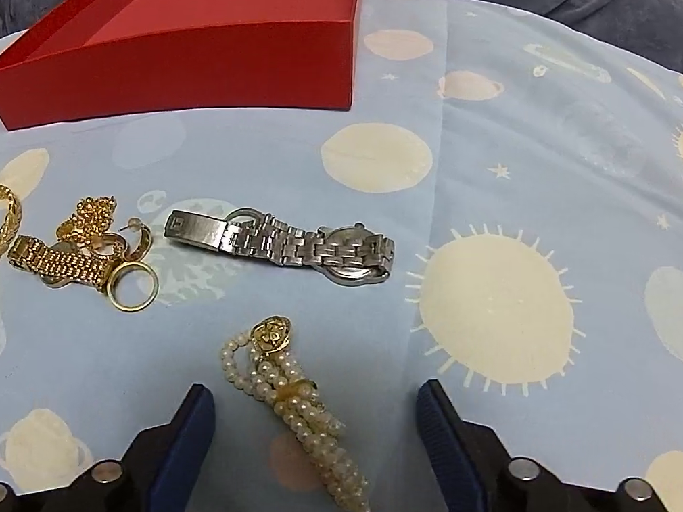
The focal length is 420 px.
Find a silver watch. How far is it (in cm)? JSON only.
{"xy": [354, 257], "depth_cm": 14.7}
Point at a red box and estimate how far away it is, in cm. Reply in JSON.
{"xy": [208, 34], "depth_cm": 16.6}
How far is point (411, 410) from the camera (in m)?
0.121
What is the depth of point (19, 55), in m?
0.212
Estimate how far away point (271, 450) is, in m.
0.117
